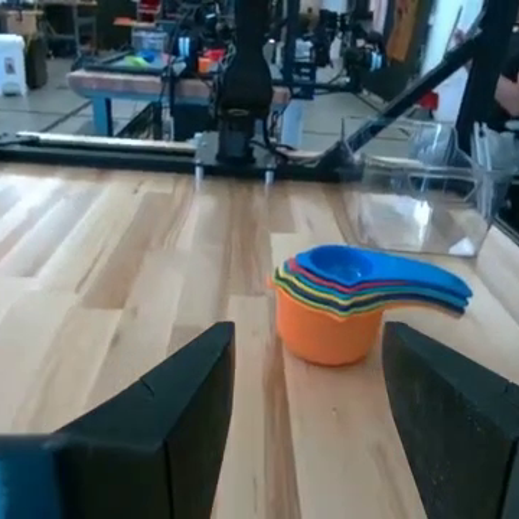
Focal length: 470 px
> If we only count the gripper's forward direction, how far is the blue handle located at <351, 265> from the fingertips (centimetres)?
24.2 centimetres
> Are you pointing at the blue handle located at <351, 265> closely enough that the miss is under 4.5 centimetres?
no
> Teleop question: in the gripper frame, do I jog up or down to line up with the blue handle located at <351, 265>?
down
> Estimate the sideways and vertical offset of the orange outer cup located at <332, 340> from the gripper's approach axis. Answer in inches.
1.3 inches to the right and 4.5 inches down
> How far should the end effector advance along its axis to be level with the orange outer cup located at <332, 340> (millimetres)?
206 millimetres
